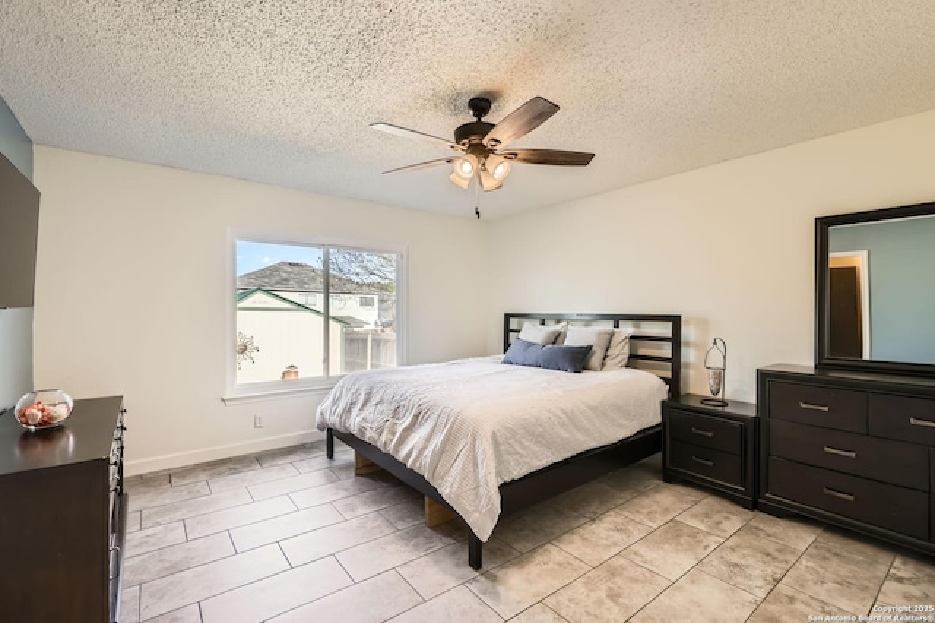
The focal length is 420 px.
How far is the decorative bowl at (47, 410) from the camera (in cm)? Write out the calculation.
Opposite edges: (13, 414), (74, 403)
Actual size ≈ 27.7 cm
Size in pixels = √((74 - 13)² + (414 - 403)²) = 62 px
Distance from the camera = focal length · actual size / size in pixels = 420 · 27.7 / 62 = 187.6 cm
